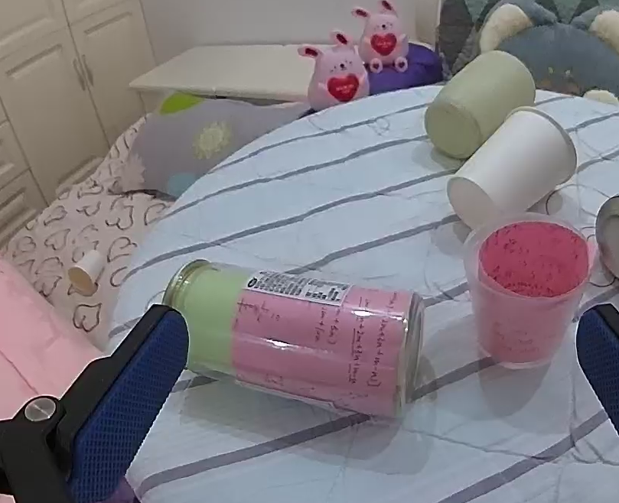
Distance, pixel column 16, row 69 to pixel column 36, row 112?
(A) 361 millimetres
(B) 670 millimetres
(C) 194 millimetres
(C) 194 millimetres
Looking at this photo, would you say pixel column 90, row 275 is nearer to the camera than pixel column 51, row 116?
(A) No
(B) Yes
(B) Yes
Estimate depth: pixel column 431, row 151.
(A) 201 millimetres
(B) 44 millimetres
(C) 430 millimetres
(D) 94 millimetres
(C) 430 millimetres
What is the depth value of pixel column 384, row 172?
(A) 220 millimetres
(B) 416 millimetres
(B) 416 millimetres
Checking: how far is pixel column 516, row 21 from my camera right now?
(A) 1814 millimetres
(B) 1241 millimetres
(C) 2652 millimetres
(D) 849 millimetres
(D) 849 millimetres
What's the z-distance of pixel column 16, row 69 from the camera?
(A) 1460 millimetres
(B) 942 millimetres
(C) 608 millimetres
(D) 392 millimetres
(A) 1460 millimetres
